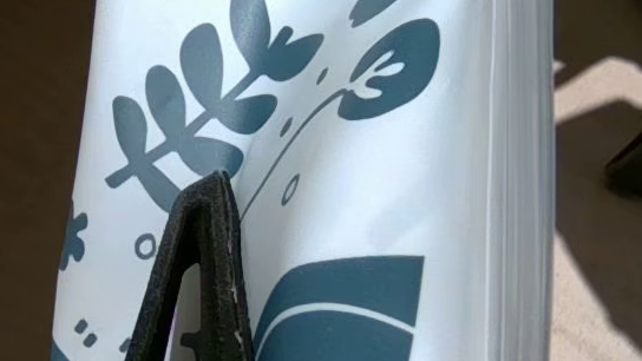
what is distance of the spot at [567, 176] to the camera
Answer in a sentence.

Its depth is about 23.5 cm.

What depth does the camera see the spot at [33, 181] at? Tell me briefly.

Estimated at 25.2 cm.

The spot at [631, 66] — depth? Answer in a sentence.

I'd estimate 25.2 cm.

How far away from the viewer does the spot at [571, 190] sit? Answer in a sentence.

It's about 23.3 cm away.

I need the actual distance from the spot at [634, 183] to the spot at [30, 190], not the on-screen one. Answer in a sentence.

That's roughly 18.3 cm.

